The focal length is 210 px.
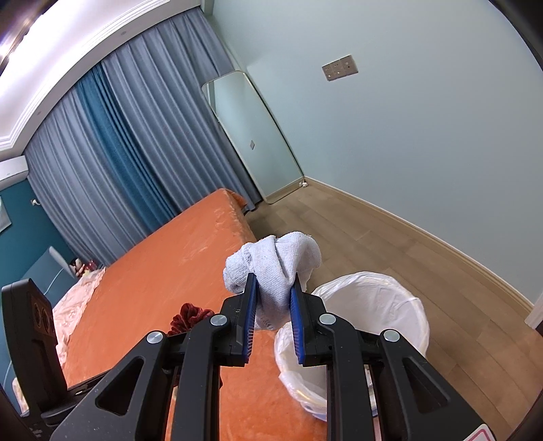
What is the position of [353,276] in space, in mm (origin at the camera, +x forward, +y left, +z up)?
(377, -156, -93)

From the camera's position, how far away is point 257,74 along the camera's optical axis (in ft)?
5.21

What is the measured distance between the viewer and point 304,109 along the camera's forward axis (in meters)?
1.34

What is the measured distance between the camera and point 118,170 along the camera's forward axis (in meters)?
1.64

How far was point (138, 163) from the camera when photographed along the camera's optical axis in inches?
66.38

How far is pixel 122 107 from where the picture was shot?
1407 mm

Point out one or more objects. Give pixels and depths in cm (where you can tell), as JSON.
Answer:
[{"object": "wooden floor", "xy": [407, 244], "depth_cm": 97.4}, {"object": "bin", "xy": [370, 305], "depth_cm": 39.0}, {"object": "mirror", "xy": [251, 136]}, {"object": "rolled grey sock", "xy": [272, 265], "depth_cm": 11.4}]

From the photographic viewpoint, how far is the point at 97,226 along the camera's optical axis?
5.748 feet

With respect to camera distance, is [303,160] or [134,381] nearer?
[134,381]

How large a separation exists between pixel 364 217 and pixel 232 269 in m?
1.36

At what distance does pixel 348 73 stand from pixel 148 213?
2.09m

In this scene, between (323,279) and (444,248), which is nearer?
(444,248)

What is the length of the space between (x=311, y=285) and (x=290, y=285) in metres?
1.04

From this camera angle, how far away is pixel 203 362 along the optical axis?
0.05 metres

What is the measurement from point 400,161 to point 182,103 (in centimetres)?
189.1

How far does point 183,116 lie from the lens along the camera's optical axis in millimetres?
1680

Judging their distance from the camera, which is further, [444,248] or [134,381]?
[444,248]

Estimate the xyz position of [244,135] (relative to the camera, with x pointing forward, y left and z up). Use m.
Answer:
(1.964, 0.282, 0.926)
